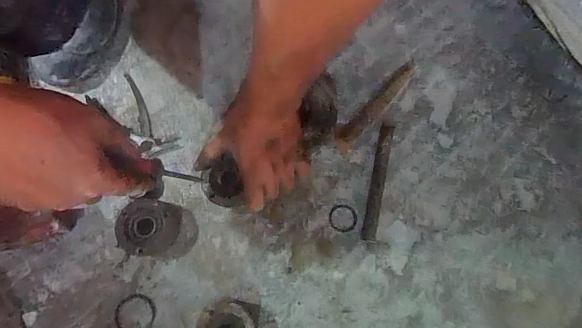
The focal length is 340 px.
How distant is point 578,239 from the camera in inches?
15.81

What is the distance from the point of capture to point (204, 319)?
0.385 metres

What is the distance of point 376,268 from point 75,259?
36.9cm

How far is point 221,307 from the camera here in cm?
38.7

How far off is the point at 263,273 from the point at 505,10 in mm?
468

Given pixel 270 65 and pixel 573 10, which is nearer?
pixel 270 65

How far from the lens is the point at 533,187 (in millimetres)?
428

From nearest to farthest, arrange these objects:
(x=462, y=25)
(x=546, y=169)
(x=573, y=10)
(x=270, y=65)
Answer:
(x=270, y=65) → (x=573, y=10) → (x=546, y=169) → (x=462, y=25)

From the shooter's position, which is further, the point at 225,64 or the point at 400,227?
the point at 225,64

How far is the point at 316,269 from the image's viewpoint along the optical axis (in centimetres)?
42.1

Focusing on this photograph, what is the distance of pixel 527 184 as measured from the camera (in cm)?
43.0

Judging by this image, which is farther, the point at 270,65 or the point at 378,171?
the point at 378,171

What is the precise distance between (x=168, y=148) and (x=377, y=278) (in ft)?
1.031

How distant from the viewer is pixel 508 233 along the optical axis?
418 mm

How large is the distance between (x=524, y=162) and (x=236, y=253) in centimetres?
38.5

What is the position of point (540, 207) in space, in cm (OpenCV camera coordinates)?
(30.8, 5.3, 42.0)

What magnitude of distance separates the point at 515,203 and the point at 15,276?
0.620 meters

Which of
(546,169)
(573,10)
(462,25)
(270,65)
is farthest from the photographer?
(462,25)

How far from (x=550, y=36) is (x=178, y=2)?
496 millimetres

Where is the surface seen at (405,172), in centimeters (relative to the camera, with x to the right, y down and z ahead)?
(14.9, 1.1, 44.3)

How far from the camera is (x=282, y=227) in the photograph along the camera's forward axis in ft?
1.421

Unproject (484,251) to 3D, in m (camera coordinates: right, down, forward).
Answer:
(0.237, 0.107, 0.417)

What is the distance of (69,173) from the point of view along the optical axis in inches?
9.16
